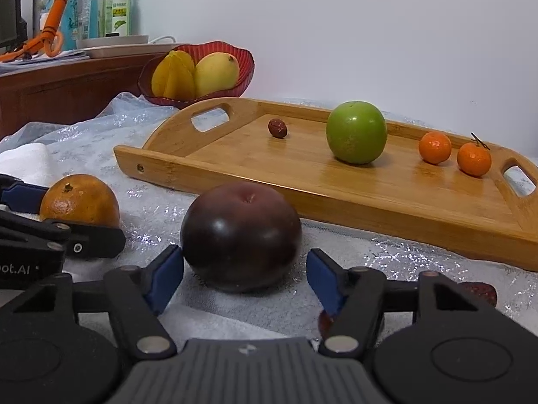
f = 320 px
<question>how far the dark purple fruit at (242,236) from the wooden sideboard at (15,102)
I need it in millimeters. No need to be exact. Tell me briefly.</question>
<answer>That's roughly 436 millimeters.</answer>
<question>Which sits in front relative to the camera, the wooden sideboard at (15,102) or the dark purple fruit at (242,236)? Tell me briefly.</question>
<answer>The dark purple fruit.</answer>
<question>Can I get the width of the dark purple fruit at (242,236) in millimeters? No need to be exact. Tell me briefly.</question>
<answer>Just about 61 millimeters.</answer>
